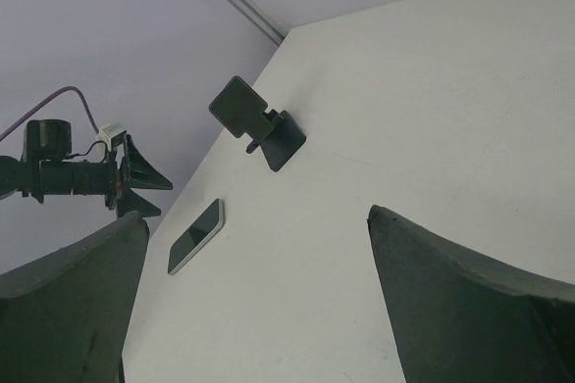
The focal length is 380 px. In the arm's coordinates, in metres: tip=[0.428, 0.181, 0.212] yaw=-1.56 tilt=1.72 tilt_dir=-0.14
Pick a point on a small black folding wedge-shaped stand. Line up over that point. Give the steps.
Small black folding wedge-shaped stand: at (237, 107)
Spot straight below the gripper: (490, 373)
Offset right in the picture ≈ -0.142 m
Offset up in the picture ≈ 0.385 m
Picture right, in the arm's axes = (cos(yaw), sin(yaw)) = (cos(-1.56), sin(-1.56)) = (0.011, -1.000)
Picture up, in the arm's axes = (-sin(yaw), cos(yaw)) = (1.000, 0.011)
Move = offset right × picture right + offset up × picture up = -0.142 × (0.011, -1.000) + 0.385 × (1.000, 0.011) = (0.383, 0.146) m
New position = tip + move = (0.428, 0.181) + (0.383, 0.146) = (0.811, 0.327) m
Distance to move = √(0.383² + 0.146²) = 0.410 m
Already lined up (within 0.02 m)? 0.410 ≥ 0.02, so no
